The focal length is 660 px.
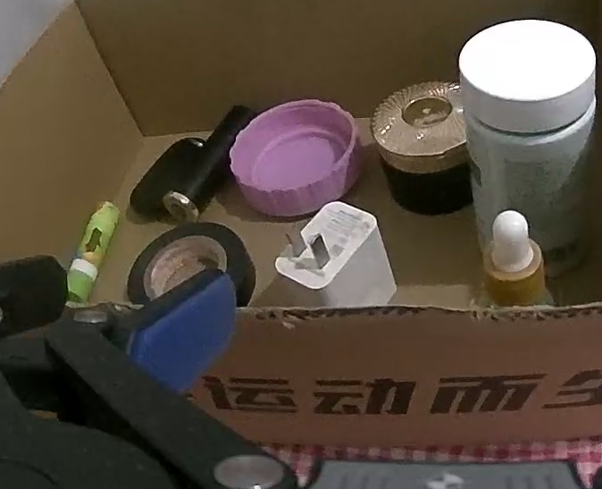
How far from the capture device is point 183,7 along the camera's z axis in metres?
0.373

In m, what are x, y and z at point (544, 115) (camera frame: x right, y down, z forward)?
(0.086, -0.045, 0.222)

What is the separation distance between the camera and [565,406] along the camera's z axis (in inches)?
8.35

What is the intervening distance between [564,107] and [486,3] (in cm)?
13.3

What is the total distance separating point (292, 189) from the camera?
0.350 metres

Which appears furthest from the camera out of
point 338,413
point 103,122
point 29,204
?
point 103,122

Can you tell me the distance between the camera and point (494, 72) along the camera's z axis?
0.764 ft

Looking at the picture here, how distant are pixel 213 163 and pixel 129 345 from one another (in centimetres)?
30.3

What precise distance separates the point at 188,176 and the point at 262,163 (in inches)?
1.77

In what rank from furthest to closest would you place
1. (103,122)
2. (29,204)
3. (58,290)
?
(103,122)
(29,204)
(58,290)

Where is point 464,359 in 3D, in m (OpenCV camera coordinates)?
(0.047, 0.035, 0.192)

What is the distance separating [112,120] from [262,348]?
10.67 inches

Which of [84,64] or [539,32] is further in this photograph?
[84,64]

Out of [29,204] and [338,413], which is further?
[29,204]

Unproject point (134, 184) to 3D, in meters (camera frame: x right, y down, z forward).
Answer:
(-0.110, -0.036, 0.426)

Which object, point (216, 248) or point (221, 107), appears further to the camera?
point (221, 107)

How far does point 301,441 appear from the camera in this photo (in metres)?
0.267

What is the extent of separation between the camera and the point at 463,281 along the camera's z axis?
0.313m

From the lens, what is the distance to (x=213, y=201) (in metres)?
0.397

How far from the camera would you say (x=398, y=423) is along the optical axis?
0.237 meters

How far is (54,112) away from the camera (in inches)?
14.51

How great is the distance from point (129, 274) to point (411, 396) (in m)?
0.214

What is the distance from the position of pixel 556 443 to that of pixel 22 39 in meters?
1.398
